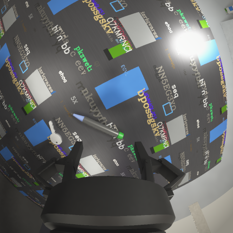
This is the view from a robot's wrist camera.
Is the key at pixel (x=54, y=135) sitting left or right of the fingertips?
Answer:
left
Is the marker at pixel (x=99, y=126) less than 9.4 cm from the gripper's fingertips? True or false?
Answer:
True
How much farther forward along the tool axis is the key at pixel (x=54, y=135) than the fingertips (centimetres)?
Answer:
6.5
